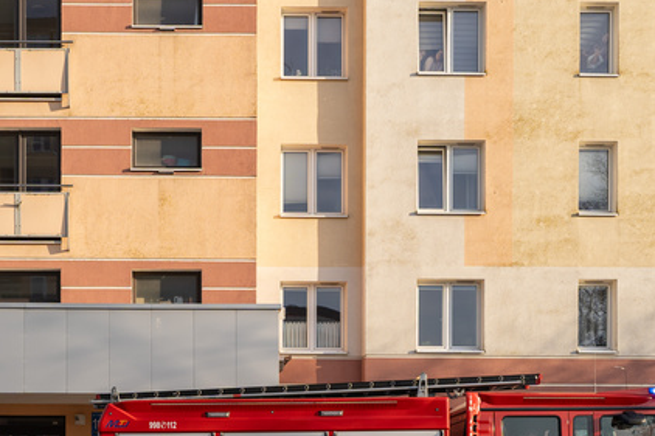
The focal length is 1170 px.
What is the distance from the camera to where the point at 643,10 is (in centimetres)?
2436

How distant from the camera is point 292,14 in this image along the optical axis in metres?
24.9

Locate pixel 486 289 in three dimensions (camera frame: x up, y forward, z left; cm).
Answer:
(-145, 2354, -321)

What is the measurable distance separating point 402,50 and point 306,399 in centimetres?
1174

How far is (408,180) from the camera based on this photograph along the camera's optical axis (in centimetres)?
2375

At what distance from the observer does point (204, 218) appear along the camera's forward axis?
2317cm

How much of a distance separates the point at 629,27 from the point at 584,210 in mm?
3845

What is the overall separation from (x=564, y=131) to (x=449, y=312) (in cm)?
442

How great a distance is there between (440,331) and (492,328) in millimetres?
1067

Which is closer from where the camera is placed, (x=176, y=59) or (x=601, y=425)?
(x=601, y=425)

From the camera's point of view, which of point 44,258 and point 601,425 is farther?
point 44,258

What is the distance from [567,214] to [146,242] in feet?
28.0

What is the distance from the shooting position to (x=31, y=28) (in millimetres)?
24098

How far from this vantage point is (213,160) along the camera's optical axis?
23287 mm

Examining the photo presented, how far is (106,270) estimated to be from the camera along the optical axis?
23066 millimetres

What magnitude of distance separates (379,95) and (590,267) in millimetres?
5549

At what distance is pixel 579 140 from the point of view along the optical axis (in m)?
24.1

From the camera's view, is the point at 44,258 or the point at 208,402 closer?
the point at 208,402

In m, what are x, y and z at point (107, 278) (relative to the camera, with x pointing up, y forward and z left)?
(-1.20, 23.06, 4.35)

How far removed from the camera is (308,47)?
81.5 feet

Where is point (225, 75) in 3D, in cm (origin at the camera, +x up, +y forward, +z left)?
(284, 2357, 203)
